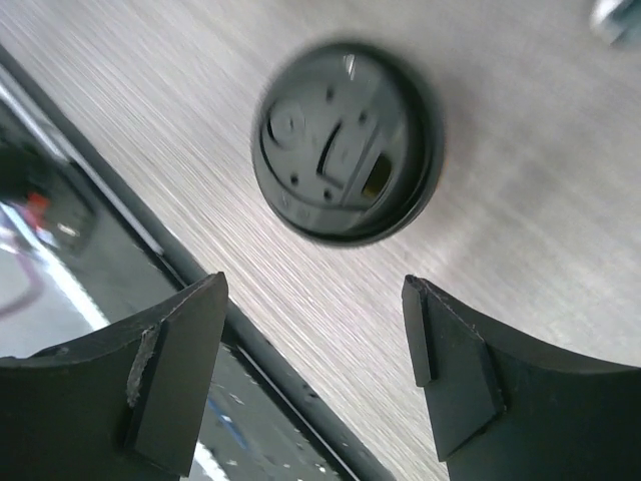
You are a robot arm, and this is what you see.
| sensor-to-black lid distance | 6.1 inches |
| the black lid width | 3.2 inches |
